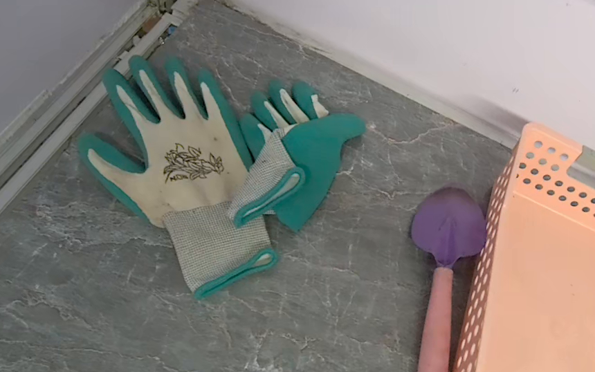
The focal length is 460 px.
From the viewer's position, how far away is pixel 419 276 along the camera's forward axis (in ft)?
1.363

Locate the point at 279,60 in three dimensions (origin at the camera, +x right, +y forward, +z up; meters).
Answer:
(-0.012, 0.535, 0.124)

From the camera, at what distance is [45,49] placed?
0.498 meters

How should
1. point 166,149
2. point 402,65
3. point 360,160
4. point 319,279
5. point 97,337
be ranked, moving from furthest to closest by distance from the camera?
point 402,65 → point 360,160 → point 166,149 → point 319,279 → point 97,337

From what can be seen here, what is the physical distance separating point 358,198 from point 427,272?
0.309 ft

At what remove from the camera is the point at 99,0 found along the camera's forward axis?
536 millimetres

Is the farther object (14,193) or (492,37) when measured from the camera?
(492,37)

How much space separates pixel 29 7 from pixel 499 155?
451 millimetres

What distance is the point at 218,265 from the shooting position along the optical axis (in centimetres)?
39.1

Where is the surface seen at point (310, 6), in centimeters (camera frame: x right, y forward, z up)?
(2.1, 55.8, 18.6)

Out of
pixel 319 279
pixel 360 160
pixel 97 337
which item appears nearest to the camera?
pixel 97 337

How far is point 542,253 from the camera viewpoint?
1.434 ft

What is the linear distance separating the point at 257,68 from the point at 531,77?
0.296 meters

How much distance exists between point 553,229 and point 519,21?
20.7cm

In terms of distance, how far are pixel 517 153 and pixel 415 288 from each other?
15.0cm

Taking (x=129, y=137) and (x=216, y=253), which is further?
(x=129, y=137)

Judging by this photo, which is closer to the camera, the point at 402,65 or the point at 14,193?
the point at 14,193

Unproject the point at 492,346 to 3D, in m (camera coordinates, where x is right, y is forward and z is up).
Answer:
(0.173, 0.380, -0.135)

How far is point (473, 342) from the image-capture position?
1.082 ft

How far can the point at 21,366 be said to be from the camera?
14.07 inches

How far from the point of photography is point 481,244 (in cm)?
40.5

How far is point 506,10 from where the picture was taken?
0.456 m

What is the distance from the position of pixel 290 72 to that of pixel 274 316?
25.4cm
